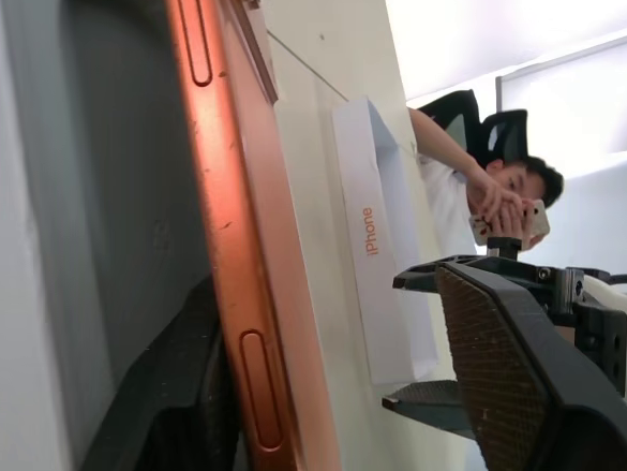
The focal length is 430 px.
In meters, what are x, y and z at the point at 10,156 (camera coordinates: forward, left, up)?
(0.074, 0.054, 0.014)

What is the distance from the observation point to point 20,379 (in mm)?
67

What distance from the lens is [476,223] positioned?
1.01m

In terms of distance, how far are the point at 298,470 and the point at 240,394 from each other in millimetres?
15

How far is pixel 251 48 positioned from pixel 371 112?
208 millimetres

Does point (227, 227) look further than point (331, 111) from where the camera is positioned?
No

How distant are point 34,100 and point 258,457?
7.7 cm

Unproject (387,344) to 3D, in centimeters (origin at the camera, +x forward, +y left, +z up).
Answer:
(27.4, -4.8, -7.1)

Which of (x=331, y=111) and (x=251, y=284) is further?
(x=331, y=111)

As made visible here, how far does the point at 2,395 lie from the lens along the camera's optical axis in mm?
66

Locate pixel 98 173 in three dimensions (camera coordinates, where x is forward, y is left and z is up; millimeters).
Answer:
(88, 46, 13)

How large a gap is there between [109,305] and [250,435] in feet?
0.12

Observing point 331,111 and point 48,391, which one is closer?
point 48,391

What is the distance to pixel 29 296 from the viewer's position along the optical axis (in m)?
0.07

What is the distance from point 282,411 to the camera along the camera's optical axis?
0.07 m

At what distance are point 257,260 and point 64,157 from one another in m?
0.05

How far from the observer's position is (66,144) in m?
0.08

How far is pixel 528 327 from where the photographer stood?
67mm

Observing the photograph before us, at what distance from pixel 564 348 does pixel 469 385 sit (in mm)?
23

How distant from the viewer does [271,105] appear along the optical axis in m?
0.12

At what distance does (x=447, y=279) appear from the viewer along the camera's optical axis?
96mm
